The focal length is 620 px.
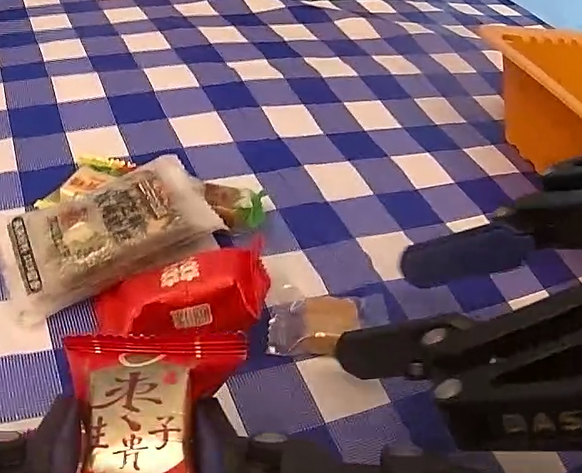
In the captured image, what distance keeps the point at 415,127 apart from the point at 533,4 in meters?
0.73

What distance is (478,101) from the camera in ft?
1.41

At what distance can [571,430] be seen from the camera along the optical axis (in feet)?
0.43

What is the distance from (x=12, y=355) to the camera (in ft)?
0.68

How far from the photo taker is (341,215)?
30.3 cm

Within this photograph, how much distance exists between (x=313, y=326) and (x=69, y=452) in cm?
13.3

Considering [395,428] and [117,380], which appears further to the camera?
[395,428]

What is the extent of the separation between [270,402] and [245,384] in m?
0.01

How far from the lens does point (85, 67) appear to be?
36.2 cm

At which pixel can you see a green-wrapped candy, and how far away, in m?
(236, 207), 0.271 m

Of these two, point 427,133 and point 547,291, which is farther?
point 427,133

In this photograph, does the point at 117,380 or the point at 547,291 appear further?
the point at 547,291

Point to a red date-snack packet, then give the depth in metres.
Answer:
[144,399], 0.142 metres

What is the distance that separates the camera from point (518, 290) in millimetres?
289

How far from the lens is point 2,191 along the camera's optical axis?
269 mm

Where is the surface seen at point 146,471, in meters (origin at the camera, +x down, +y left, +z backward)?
(0.052, 0.030, -0.129)

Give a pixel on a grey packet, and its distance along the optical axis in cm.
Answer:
(107, 232), 22.9 cm

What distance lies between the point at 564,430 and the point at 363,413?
0.10 m

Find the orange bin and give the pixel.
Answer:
[574, 99]

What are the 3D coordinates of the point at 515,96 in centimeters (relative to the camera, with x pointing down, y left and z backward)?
(-8.5, -14.3, -36.4)

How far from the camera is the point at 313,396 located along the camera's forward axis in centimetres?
22.2
